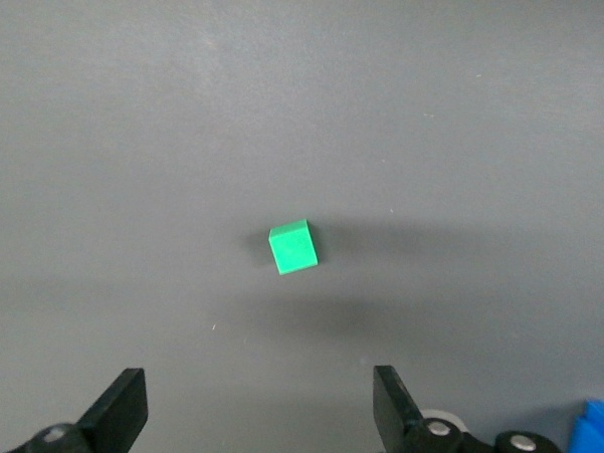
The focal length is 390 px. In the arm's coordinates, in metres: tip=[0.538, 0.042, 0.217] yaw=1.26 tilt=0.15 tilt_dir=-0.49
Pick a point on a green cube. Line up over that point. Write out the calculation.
Green cube: at (292, 248)
Spot straight below the gripper: (279, 265)
Gap right in the image ≈ 0.013 m
Gap up in the image ≈ 0.016 m
Image right, in the arm's axes = (cos(yaw), sin(yaw)) = (cos(1.26), sin(1.26)) = (0.306, 0.952)
Image up, in the arm's axes = (-sin(yaw), cos(yaw)) = (-0.952, 0.306)
Move = gap right × image right + gap up × image up = 0.013 × (0.306, 0.952) + 0.016 × (-0.952, 0.306) = (-0.011, 0.017) m
Target = tip + move = (0.538, 0.042) + (-0.011, 0.017) = (0.527, 0.059) m
Distance to move = √((-0.011)² + 0.017²) = 0.02025 m
Lined up already (within 0.02 m)? 0.02025 ≥ 0.02, so no
